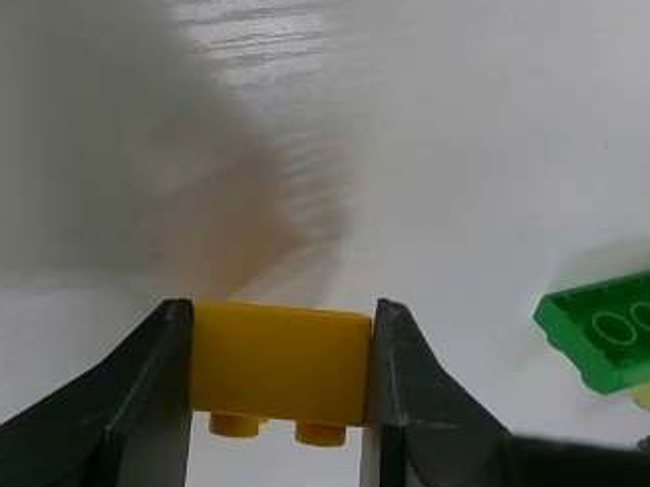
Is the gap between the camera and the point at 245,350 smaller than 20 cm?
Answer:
Yes
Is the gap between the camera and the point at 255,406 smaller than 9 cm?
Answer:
No
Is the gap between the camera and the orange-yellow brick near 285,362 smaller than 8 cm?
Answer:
No
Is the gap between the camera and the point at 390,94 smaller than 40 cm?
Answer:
Yes
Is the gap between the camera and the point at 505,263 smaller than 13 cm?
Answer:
No
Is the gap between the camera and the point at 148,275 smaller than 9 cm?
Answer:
No
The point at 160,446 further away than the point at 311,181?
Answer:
No
